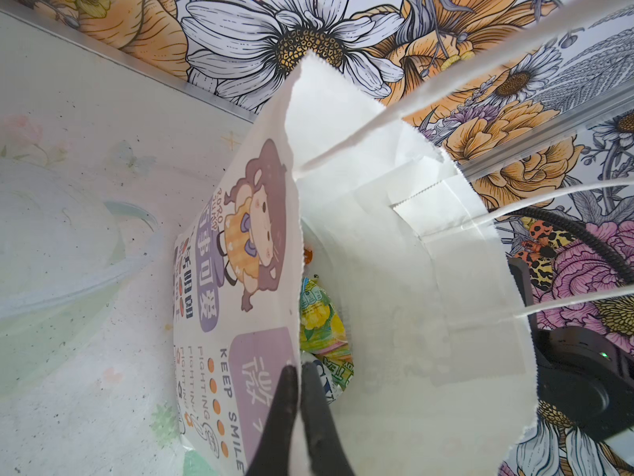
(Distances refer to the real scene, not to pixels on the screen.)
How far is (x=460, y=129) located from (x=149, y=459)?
740 mm

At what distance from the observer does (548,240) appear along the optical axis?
2.097 ft

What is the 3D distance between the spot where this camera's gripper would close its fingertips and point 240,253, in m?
0.072

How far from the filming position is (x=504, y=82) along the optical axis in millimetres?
510

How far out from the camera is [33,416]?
0.661ft

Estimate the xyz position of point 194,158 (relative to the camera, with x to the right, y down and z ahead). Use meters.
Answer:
(-0.172, -0.103, 0.359)

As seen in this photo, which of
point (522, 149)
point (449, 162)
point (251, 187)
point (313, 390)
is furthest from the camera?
point (522, 149)

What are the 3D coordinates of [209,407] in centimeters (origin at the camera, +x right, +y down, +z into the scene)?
(-7.6, 11.0, 18.5)

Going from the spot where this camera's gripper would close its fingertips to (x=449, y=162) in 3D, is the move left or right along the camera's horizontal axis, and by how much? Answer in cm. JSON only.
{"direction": "right", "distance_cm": 9.9}

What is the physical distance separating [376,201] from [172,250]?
0.777 feet

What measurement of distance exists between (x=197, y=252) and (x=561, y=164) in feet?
2.603

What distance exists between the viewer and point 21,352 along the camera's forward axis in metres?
0.206

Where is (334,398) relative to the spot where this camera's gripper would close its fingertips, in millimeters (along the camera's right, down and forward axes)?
(23, 99, 173)

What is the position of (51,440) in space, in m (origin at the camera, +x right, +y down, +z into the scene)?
(-0.213, 0.151, 0.205)

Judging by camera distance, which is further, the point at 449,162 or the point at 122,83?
the point at 122,83

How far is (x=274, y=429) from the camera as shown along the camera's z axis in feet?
0.221

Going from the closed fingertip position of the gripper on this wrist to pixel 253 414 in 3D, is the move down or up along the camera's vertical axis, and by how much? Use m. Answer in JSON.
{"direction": "down", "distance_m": 0.033}

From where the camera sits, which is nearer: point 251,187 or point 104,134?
point 251,187

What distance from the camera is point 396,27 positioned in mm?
384

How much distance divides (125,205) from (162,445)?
0.762 ft

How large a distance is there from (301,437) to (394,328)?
0.197 meters

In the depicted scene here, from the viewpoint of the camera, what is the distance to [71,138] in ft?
0.882

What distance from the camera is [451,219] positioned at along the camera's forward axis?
219mm

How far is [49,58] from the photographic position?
277mm

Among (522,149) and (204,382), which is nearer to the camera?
(204,382)

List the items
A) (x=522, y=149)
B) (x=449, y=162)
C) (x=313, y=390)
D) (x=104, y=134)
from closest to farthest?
(x=313, y=390)
(x=449, y=162)
(x=104, y=134)
(x=522, y=149)

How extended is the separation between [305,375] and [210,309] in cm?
11.7
